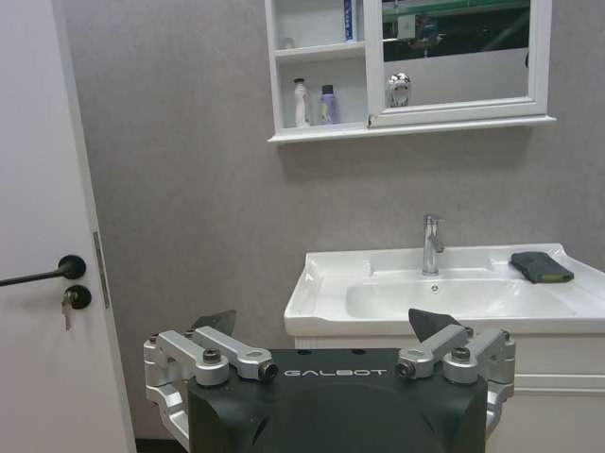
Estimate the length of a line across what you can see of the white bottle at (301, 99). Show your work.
True span ≈ 13.9 cm
Opposite edges: (301, 78), (302, 126)
Span in pixels = √((302 − 301)² + (126 − 78)²) = 48 px
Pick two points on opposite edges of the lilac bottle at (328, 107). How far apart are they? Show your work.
True span ≈ 11.1 cm
Opposite edges: (326, 85), (330, 123)
Span in pixels = √((330 − 326)² + (123 − 85)²) = 38 px
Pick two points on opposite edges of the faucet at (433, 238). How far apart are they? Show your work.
True span ≈ 18.5 cm
Opposite edges: (432, 275), (434, 214)
Span in pixels = √((434 − 432)² + (275 − 214)²) = 61 px
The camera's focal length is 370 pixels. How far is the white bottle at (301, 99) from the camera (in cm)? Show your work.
Distance = focal length × true span ÷ span in pixels = 370 × 13.9 ÷ 48 = 107.1 cm
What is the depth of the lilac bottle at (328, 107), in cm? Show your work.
Distance = focal length × true span ÷ span in pixels = 370 × 11.1 ÷ 38 = 108.1 cm
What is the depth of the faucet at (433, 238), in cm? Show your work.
Distance = focal length × true span ÷ span in pixels = 370 × 18.5 ÷ 61 = 112.2 cm
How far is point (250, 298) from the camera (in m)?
1.261
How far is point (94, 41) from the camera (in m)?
1.154
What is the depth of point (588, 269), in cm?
94.5
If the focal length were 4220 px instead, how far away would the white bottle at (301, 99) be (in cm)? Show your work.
Distance = focal length × true span ÷ span in pixels = 4220 × 13.9 ÷ 48 = 1222.0 cm
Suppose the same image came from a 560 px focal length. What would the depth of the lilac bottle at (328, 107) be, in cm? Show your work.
Distance = focal length × true span ÷ span in pixels = 560 × 11.1 ÷ 38 = 163.6 cm
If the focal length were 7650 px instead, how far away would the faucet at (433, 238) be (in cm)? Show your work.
Distance = focal length × true span ÷ span in pixels = 7650 × 18.5 ÷ 61 = 2320.1 cm
